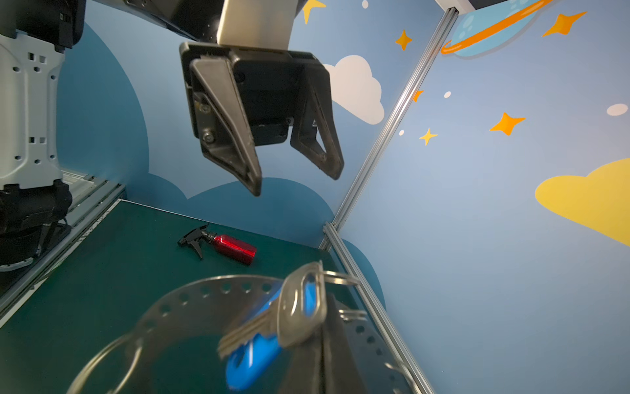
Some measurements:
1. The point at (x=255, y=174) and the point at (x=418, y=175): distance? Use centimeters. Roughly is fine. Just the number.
66
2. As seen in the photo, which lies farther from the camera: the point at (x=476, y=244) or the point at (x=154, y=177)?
point at (x=154, y=177)
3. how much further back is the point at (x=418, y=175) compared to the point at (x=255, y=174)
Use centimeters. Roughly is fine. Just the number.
55
